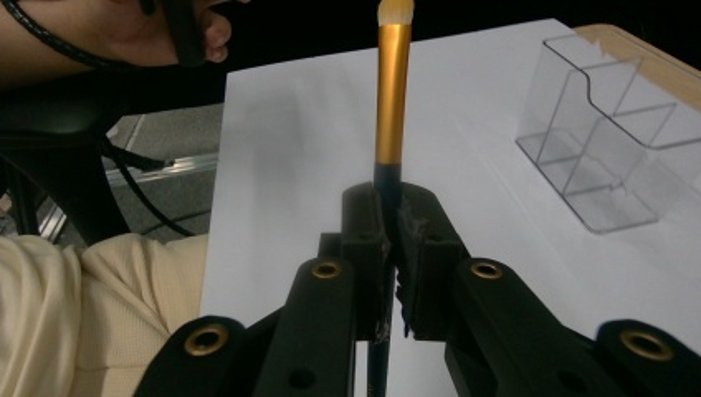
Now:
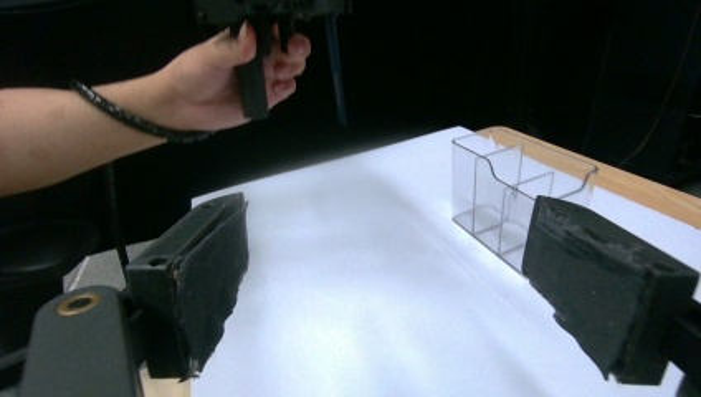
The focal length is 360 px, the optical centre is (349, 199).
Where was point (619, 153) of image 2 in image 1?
out of view
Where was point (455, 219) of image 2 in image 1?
[519, 141]
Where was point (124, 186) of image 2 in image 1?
hidden
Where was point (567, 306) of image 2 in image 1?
on the gripper
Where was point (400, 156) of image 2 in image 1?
[470, 50]
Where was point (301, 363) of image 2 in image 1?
hidden
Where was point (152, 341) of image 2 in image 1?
on the gripper
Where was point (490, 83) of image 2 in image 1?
out of view
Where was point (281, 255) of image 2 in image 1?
[312, 152]
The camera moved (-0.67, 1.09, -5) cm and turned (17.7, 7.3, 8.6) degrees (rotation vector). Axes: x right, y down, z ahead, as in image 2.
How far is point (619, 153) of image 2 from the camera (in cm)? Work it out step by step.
In image 1: out of view, so can't triangulate
Estimated depth ~ 142.3 cm
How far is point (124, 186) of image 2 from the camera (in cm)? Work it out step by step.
In image 1: hidden, so can't triangulate
Estimated depth ~ 131.6 cm
